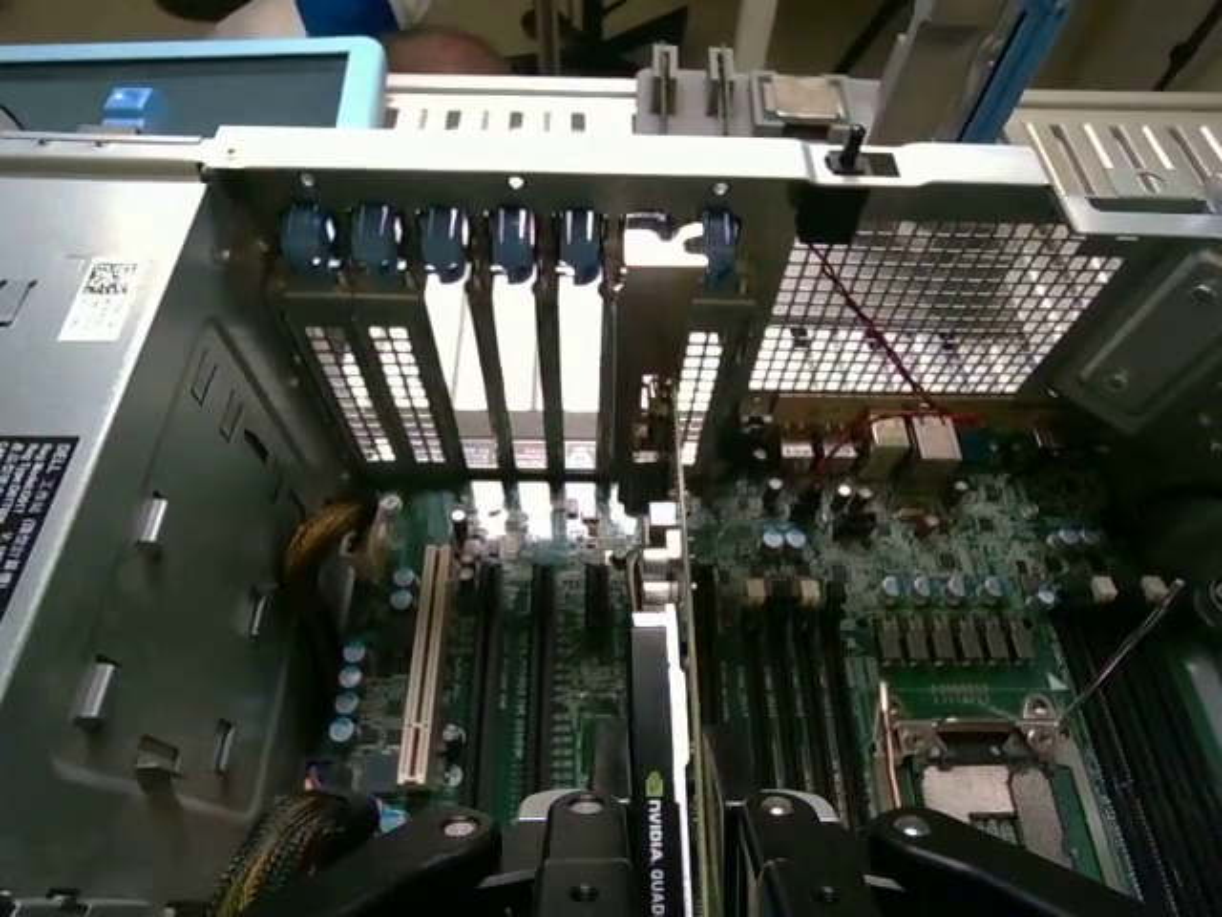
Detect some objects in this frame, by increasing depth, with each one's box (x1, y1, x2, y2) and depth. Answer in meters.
- metal computer case: [0, 162, 336, 902]; 0.172 m
- green motherboard: [311, 460, 1136, 892]; 0.287 m
- blue framed device: [0, 36, 386, 136]; 0.437 m

